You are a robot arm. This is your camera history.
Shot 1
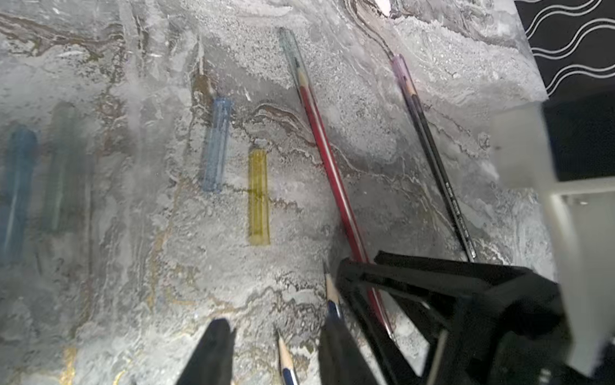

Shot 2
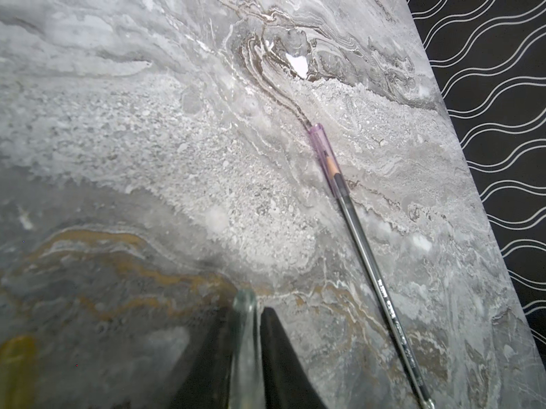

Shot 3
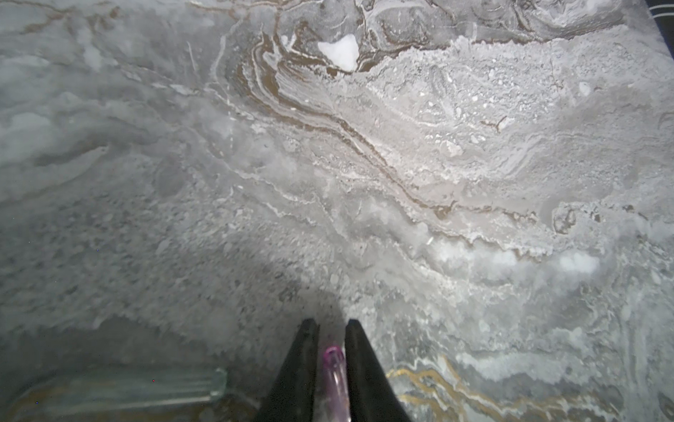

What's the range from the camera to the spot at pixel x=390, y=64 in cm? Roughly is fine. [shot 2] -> 25 cm.
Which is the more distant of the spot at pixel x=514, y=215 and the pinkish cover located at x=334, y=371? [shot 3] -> The spot at pixel x=514, y=215.
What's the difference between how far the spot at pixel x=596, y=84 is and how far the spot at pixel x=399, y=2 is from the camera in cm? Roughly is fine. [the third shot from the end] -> 17 cm.
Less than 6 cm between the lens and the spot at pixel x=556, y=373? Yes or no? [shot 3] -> No.
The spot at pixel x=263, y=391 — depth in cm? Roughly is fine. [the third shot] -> 9 cm.
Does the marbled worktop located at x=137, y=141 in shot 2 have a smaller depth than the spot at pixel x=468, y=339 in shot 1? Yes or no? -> Yes.
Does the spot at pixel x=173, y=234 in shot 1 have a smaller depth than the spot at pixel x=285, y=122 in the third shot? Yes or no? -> No.
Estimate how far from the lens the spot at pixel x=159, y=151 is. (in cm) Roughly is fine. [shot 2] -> 9 cm.
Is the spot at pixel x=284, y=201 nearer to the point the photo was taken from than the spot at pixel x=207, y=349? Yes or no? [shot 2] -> No.
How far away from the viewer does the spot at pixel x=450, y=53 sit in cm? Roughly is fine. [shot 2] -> 37 cm.
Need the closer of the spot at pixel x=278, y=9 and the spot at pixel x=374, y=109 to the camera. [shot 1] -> The spot at pixel x=278, y=9.
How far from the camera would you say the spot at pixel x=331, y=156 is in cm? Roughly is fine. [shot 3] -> 11 cm.
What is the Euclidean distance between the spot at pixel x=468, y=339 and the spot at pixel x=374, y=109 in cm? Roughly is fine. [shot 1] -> 16 cm.
